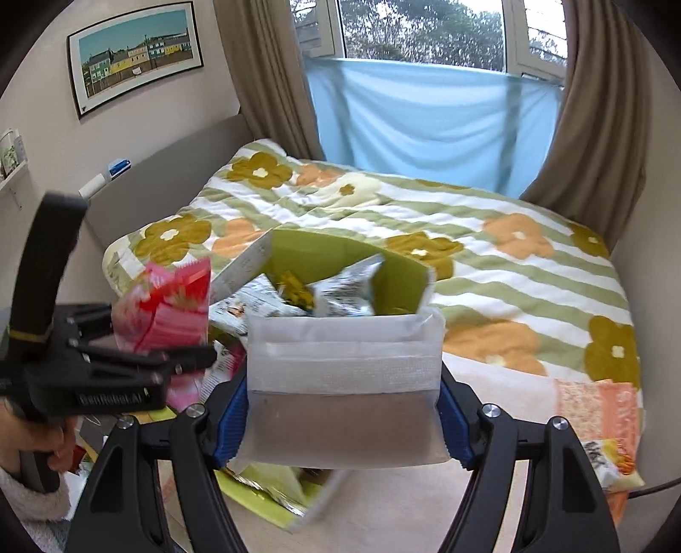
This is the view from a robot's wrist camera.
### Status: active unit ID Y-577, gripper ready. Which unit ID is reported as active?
Unit Y-577

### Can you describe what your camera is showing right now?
A gripper is holding a white pouch with a see-through lower part in front of a green box of packets, with a flower-patterned bed and a curtained window behind.

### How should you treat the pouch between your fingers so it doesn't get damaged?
Hold it with a gentle, steady grip so it doesn't get crushed or torn.

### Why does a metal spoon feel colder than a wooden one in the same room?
Metal conducts heat away from your hand faster than wood does.

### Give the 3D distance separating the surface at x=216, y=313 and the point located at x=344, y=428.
My estimate is 22.6 centimetres.

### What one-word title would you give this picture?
Packets

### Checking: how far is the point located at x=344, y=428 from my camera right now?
Estimated at 9.0 centimetres.

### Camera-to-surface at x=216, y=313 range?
The camera is 26.6 centimetres from the surface at x=216, y=313.

